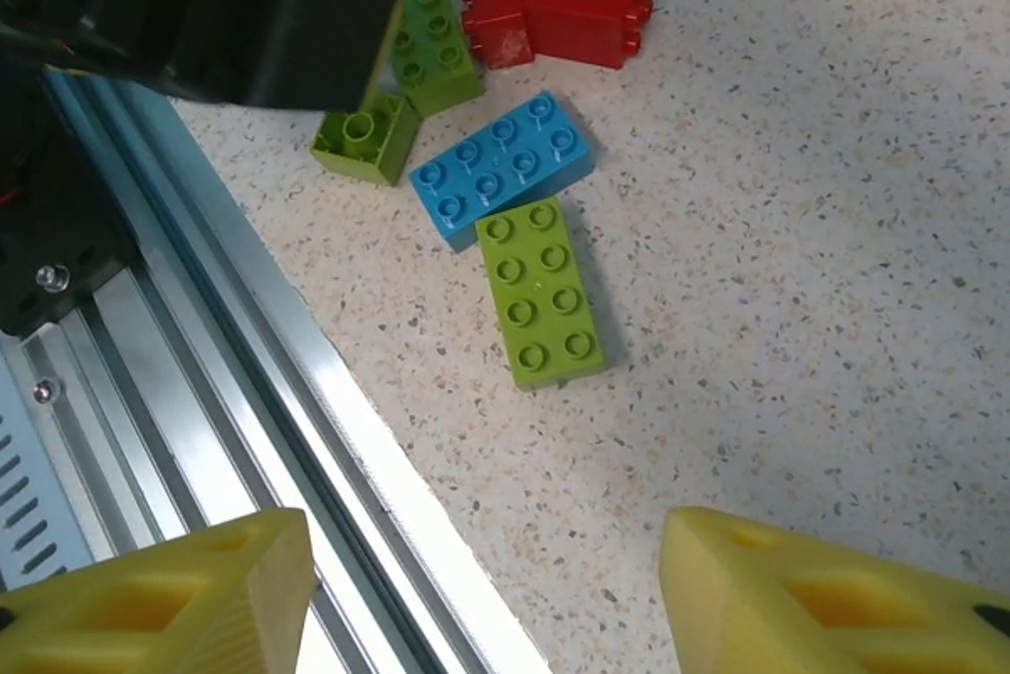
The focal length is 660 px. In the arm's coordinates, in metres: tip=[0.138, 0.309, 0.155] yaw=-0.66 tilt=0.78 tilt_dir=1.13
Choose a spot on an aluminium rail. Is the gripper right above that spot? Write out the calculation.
Aluminium rail: at (271, 390)
Where the gripper would land: (571, 514)
Gap right in the image ≈ -0.119 m
Gap up in the image ≈ 0.048 m
Image right, in the arm's axes = (cos(yaw), sin(yaw)) = (cos(-0.66), sin(-0.66)) = (0.790, -0.613)
Image up, in the arm's axes = (-sin(yaw), cos(yaw)) = (0.613, 0.790)
Move = gap right · image right + gap up · image up = -0.119 · (0.790, -0.613) + 0.048 · (0.613, 0.790) = (-0.065, 0.111) m
Goal = tip + move = (0.138, 0.309) + (-0.065, 0.111) = (0.073, 0.420) m
Distance to move = √((-0.065)² + 0.111²) = 0.129 m
Lined up (within 0.02 m)? 0.129 ≥ 0.02, so no
